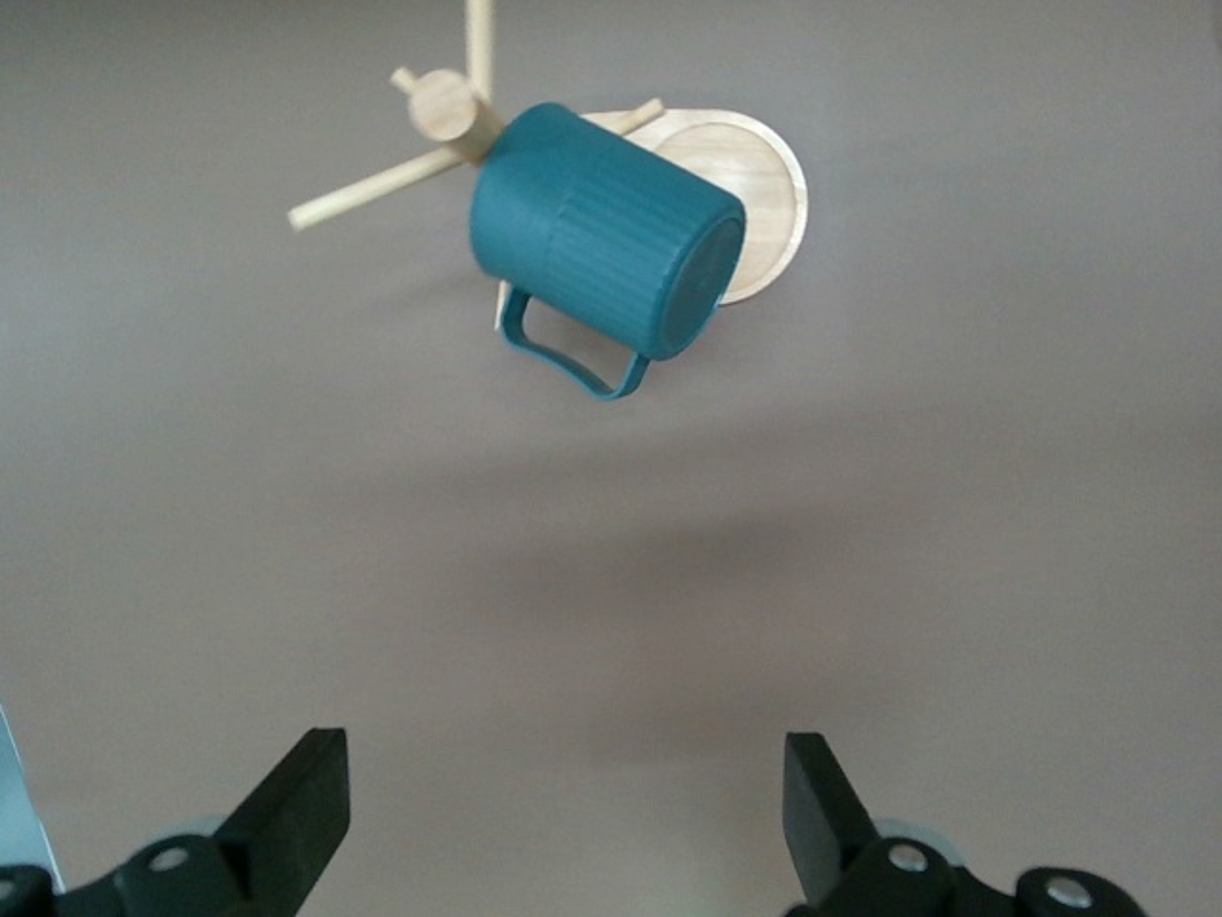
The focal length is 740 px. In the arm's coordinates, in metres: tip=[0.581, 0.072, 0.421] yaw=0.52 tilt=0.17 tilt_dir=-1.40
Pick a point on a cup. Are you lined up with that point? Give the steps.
Cup: pixel (596, 228)
Spot straight below the gripper: (635, 412)
Error right in the image ≈ -0.006 m
Error up in the image ≈ 0.122 m
Image right, in the arm's axes = (cos(yaw), sin(yaw)) = (cos(0.52), sin(0.52)) = (0.868, 0.497)
Image up, in the arm's axes = (-sin(yaw), cos(yaw)) = (-0.497, 0.868)
Move = error right × image right + error up × image up = -0.006 × (0.868, 0.497) + 0.122 × (-0.497, 0.868) = (-0.066, 0.103) m
Goal = tip + move = (0.581, 0.072) + (-0.066, 0.103) = (0.515, 0.175) m
Distance to move = √((-0.066)² + 0.103²) = 0.122 m
Lined up (within 0.02 m)? 0.122 ≥ 0.02, so no
